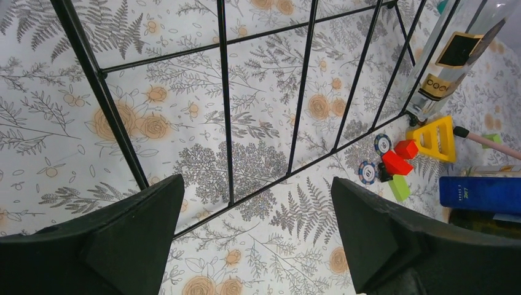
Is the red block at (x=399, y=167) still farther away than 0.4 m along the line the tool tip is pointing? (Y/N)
N.

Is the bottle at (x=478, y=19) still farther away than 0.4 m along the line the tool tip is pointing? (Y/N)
N.

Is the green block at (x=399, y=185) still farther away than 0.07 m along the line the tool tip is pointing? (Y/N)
Y.

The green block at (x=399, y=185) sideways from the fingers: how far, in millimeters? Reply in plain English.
The TCP must translate sideways to align with the green block at (x=399, y=185), by 240 mm to the right.

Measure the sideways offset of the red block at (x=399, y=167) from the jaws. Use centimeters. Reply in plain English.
To be in line with the red block at (x=399, y=167), the fingertips should slide 23.3 cm to the right.

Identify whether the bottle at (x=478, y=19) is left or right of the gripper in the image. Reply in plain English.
From the hand's current position, the bottle at (x=478, y=19) is to the right.

